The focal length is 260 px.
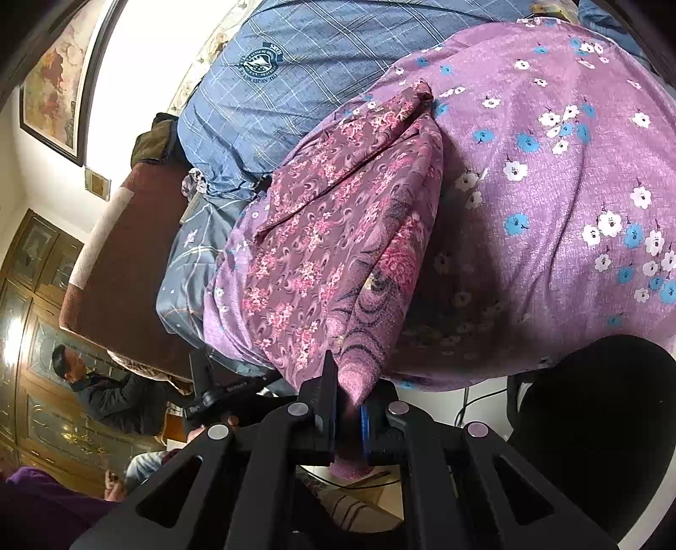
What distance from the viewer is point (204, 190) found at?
0.867m

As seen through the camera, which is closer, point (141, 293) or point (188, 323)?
point (188, 323)

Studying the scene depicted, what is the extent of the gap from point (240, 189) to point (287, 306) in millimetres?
613

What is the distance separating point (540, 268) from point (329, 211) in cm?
29.3

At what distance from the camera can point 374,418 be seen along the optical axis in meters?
0.081

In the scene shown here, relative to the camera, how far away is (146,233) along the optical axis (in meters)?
0.768

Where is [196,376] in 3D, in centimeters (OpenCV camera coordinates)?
(-21.3, 12.7, 32.0)

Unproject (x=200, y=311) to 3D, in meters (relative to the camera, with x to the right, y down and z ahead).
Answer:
(-0.366, 0.056, 0.593)

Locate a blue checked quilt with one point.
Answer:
(296, 64)

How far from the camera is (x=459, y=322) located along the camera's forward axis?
0.780 ft

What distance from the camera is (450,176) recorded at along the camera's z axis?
0.242 m

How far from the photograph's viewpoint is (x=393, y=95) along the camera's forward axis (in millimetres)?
403

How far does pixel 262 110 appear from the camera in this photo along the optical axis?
0.583 meters

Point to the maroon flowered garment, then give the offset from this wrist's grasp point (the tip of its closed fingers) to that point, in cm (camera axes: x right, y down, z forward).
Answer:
(338, 237), offset (-0.6, -10.5, 20.6)

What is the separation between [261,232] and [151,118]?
110.7 cm

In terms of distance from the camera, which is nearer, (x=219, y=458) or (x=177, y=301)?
(x=219, y=458)

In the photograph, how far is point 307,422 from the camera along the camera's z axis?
0.255ft

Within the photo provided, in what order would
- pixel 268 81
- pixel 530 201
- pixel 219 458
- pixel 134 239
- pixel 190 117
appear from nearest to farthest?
pixel 219 458 < pixel 530 201 < pixel 268 81 < pixel 190 117 < pixel 134 239

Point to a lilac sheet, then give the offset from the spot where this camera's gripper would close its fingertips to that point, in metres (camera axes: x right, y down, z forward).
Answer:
(549,212), offset (0.179, -0.104, 0.036)

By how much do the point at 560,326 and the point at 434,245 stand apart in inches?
5.95
